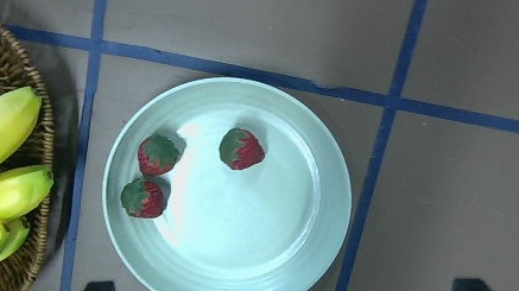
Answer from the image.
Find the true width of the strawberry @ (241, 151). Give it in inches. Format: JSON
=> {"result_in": 1.2}
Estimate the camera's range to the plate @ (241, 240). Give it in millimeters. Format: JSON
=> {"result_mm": 464}
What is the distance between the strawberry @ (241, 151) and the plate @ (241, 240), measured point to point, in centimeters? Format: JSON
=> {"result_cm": 8.6}
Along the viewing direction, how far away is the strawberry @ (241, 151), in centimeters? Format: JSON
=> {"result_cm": 42.1}
